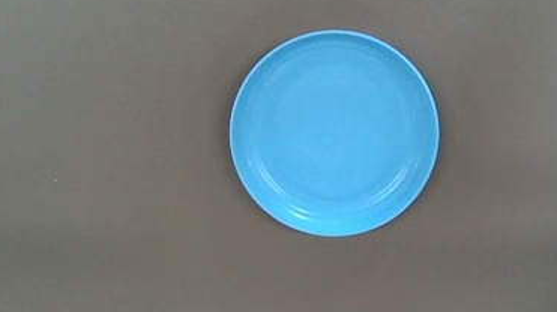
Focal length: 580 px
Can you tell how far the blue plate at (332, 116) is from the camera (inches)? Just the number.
22.3
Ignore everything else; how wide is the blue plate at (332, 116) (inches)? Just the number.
7.9
